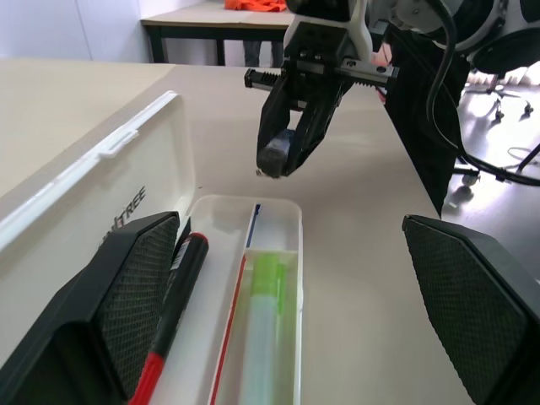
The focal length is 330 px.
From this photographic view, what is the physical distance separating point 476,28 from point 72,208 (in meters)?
0.35

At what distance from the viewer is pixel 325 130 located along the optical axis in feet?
0.76

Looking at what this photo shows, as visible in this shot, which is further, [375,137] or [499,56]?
[375,137]

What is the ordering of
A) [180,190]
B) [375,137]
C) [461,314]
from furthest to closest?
[375,137] > [180,190] > [461,314]

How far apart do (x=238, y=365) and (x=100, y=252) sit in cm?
12.7

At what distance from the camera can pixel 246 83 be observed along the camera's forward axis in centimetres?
27.2

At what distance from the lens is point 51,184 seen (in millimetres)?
125

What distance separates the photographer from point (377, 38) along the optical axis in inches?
9.60

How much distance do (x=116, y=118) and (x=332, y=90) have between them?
361 mm

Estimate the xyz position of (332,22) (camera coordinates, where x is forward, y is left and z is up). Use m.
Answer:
(0.219, -0.044, 0.121)

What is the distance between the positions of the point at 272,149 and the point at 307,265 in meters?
0.08

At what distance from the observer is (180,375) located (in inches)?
6.54

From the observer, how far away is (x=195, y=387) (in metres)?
0.16

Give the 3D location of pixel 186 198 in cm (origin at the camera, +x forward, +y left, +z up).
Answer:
(28.2, 6.8, 0.4)

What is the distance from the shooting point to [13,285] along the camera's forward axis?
11.6 cm

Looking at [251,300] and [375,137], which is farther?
[375,137]

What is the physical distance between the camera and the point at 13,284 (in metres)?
0.12

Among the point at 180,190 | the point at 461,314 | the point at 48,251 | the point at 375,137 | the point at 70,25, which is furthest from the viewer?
the point at 70,25

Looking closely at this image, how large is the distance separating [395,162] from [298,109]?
6.50 inches

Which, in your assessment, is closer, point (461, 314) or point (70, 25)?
point (461, 314)

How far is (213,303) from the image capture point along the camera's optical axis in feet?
0.67

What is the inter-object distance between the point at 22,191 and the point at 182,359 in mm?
254

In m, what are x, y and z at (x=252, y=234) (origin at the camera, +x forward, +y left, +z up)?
(0.256, 0.011, -0.024)
